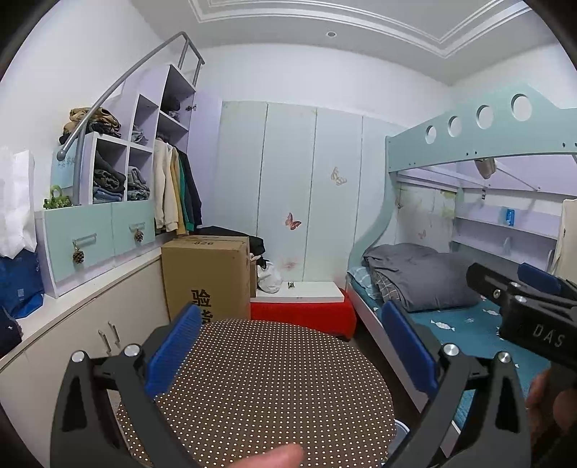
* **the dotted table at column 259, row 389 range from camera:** 37.8 centimetres.
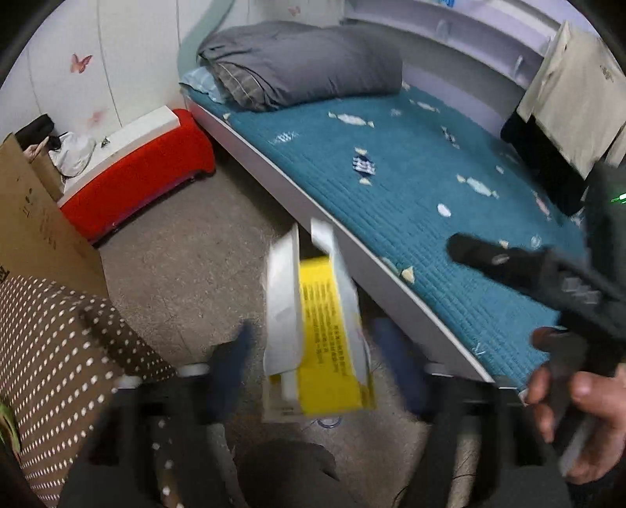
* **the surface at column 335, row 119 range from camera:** 75.4 centimetres.
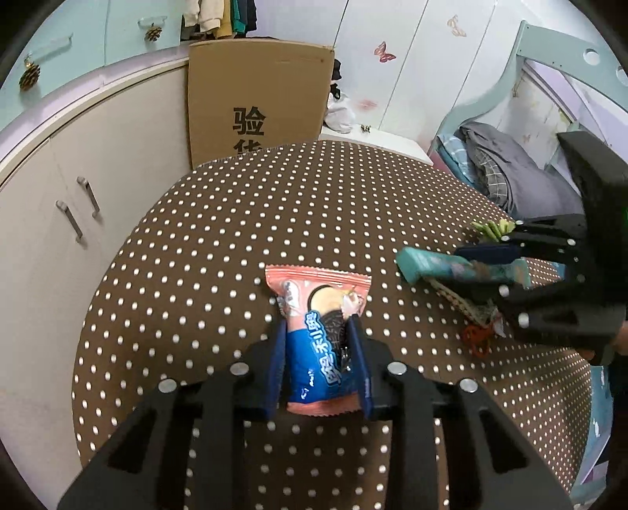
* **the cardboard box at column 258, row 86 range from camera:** 55.5 centimetres.
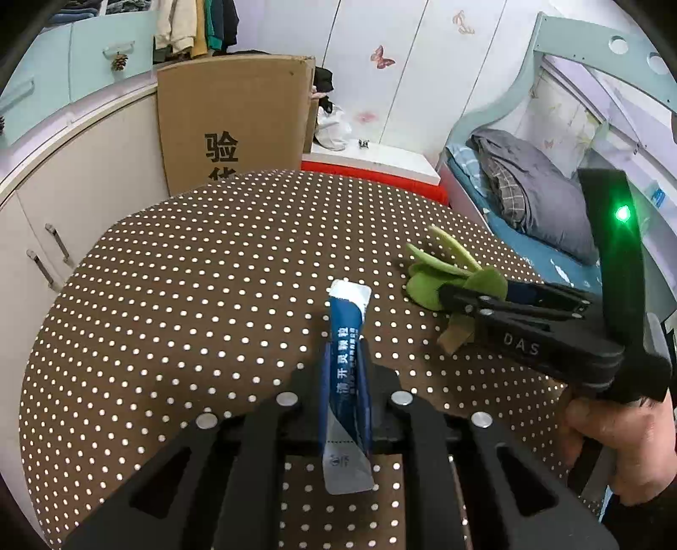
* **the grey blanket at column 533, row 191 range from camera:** 81.6 centimetres.
